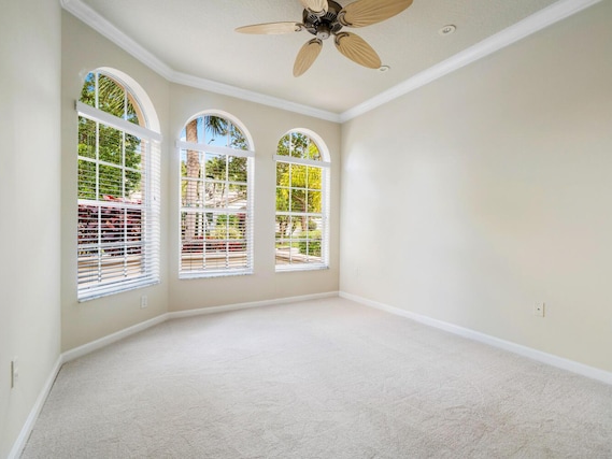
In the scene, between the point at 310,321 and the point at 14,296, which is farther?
the point at 310,321

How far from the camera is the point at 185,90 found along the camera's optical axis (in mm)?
3807

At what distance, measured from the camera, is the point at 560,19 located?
249 cm

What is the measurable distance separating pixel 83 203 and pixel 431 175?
350 cm

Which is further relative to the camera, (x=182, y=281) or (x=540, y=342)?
(x=182, y=281)

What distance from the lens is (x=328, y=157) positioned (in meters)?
5.00

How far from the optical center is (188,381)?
2299mm

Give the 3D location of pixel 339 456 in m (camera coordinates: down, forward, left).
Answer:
(1.11, 1.54, -0.16)

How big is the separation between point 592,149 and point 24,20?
12.2 ft

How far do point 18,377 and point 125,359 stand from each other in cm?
110

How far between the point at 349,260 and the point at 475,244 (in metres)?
2.07

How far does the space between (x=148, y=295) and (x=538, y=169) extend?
399 cm

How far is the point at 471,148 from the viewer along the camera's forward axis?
3188mm

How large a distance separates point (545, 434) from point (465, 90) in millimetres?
2998

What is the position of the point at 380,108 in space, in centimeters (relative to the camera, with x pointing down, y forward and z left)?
(-167, 432, -102)

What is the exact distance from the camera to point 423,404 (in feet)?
6.54

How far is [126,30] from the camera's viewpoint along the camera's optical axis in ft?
9.54

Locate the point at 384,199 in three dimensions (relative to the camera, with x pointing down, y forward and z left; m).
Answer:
(-0.41, 4.25, -1.06)

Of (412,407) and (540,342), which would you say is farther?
(540,342)

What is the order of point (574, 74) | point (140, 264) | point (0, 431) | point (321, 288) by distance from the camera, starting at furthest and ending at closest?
point (321, 288) > point (140, 264) > point (574, 74) > point (0, 431)

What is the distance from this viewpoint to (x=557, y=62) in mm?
2530

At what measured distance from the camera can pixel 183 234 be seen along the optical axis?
3.91 meters

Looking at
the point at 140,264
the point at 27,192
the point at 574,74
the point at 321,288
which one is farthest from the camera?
the point at 321,288
